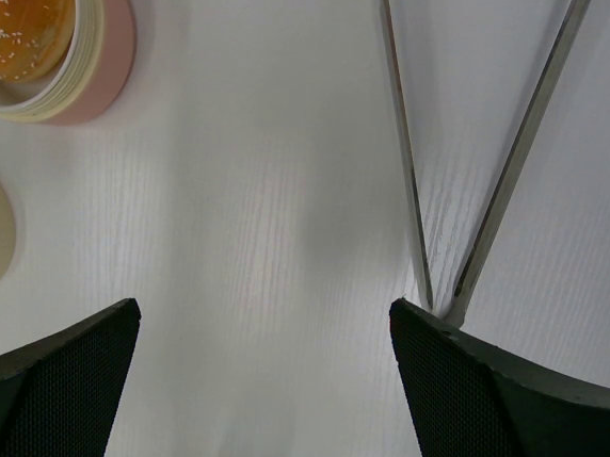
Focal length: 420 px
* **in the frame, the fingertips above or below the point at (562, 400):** Above.
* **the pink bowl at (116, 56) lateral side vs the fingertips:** Left.
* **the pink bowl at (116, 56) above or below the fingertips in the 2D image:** Above.
